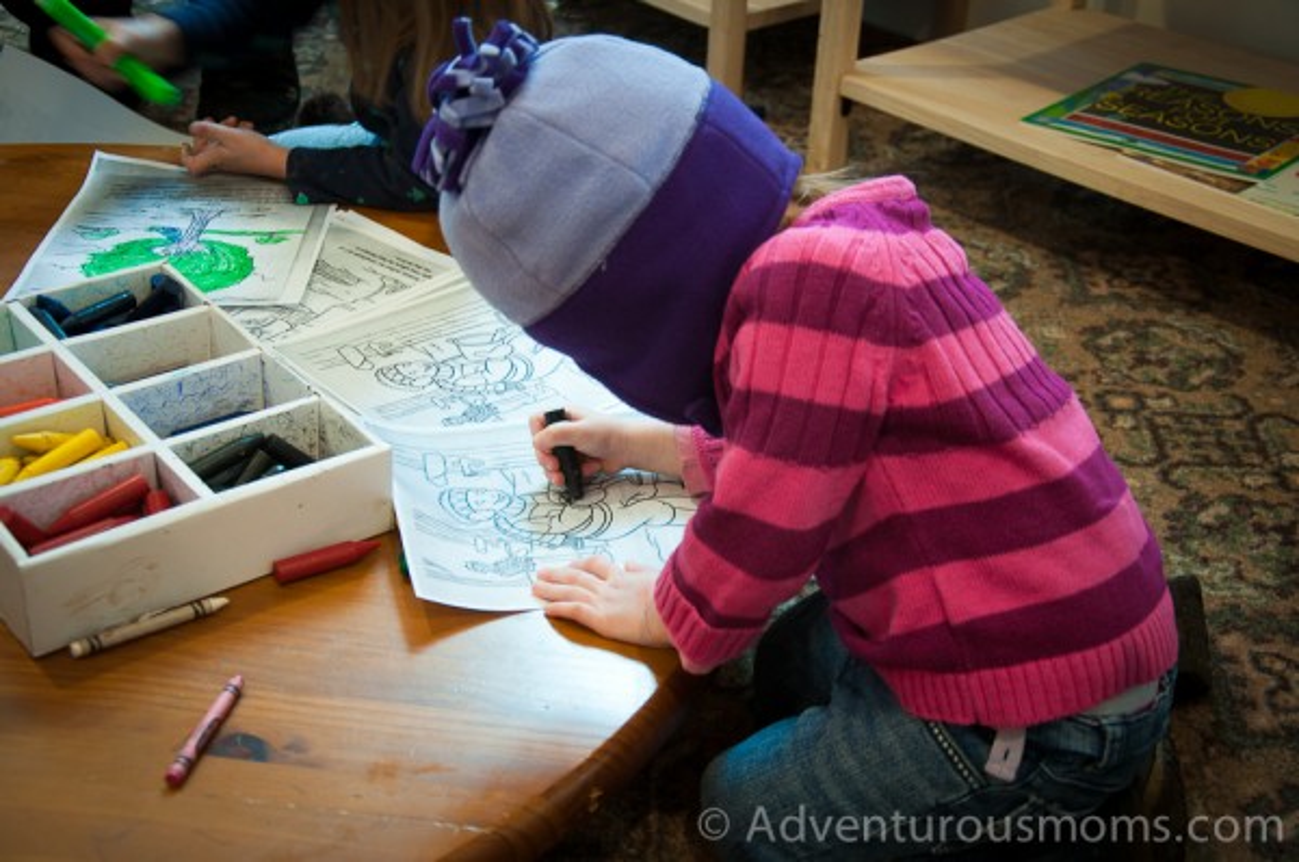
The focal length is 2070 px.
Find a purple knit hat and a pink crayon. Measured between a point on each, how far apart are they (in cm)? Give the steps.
Purple knit hat: pixel (605, 202), depth ≈ 106.1 cm
Pink crayon: pixel (204, 733), depth ≈ 108.6 cm
Gap in the image plane ≈ 34.6 cm
Depth gap = 108.6 − 106.1 = 2.5 cm
Total distance = √(gap in the image plane² + depth gap²) = √(34.6² + 2.5²) = 34.7 cm
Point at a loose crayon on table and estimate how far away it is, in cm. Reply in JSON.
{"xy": [146, 624], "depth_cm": 114.3}
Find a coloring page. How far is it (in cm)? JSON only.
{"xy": [438, 362], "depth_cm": 142.5}
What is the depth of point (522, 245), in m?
1.083
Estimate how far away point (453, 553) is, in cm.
122.4
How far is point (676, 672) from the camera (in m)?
1.161
